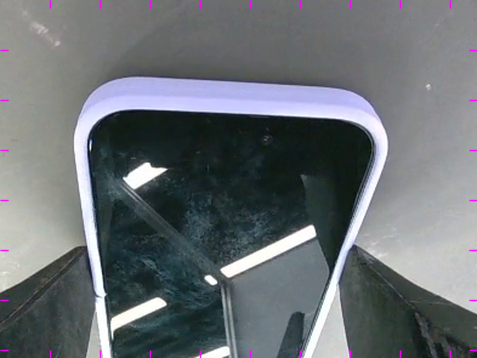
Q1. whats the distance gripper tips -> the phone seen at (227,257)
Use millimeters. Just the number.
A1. 10

